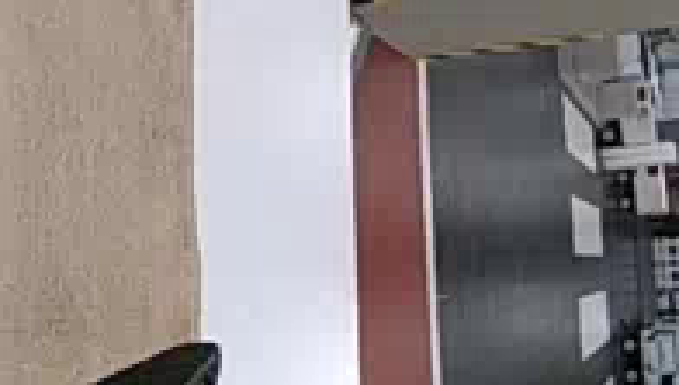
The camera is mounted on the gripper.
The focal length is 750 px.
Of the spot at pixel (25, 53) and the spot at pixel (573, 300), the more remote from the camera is the spot at pixel (573, 300).
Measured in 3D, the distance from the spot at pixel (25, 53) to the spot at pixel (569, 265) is 6.3m.
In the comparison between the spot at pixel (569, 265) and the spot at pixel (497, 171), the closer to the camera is the spot at pixel (497, 171).
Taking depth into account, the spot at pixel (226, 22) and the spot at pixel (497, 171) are 4.0m apart.
